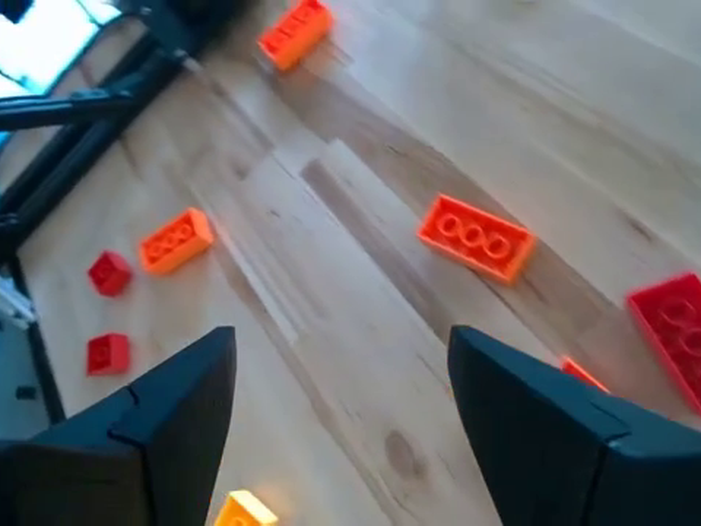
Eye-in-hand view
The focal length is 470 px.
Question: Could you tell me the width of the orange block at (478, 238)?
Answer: 3.6 cm

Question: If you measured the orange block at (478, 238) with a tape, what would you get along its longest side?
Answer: 6.7 cm

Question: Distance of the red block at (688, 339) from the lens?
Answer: 23.1 cm

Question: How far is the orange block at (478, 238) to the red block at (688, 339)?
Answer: 11.7 cm

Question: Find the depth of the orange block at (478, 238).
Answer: 29.9 cm

